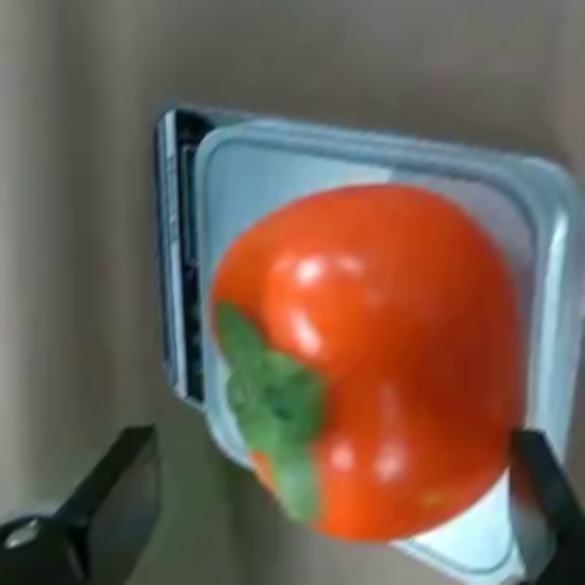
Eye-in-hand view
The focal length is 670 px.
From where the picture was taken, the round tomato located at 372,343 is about fifteen centimetres away.
